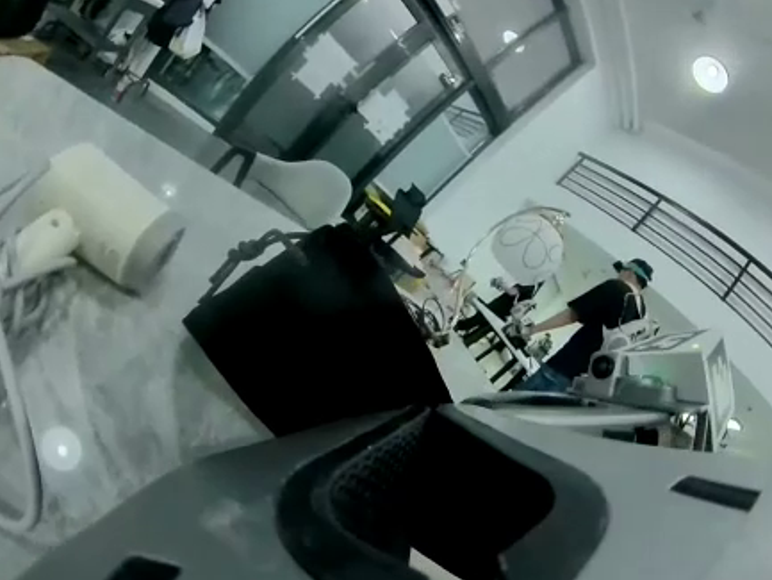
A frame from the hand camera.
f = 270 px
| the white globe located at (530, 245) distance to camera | 44.2 cm |
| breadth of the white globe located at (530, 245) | 11.5 cm |
